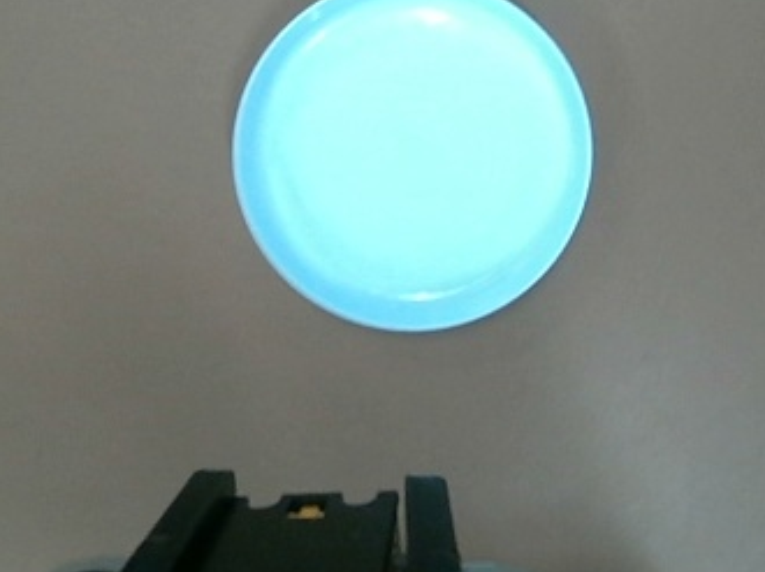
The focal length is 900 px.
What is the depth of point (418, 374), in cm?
50.8
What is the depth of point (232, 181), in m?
0.49
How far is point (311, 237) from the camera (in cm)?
49.2
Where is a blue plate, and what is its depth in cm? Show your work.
Position in the image: (413, 156)
Opposite edges: (232, 152), (592, 152)
Span in the image = 592 - 232 = 360 px
True span: about 18.7 cm
Depth = focal length * true span / span in the image = 900 * 18.7 / 360 = 46.8 cm
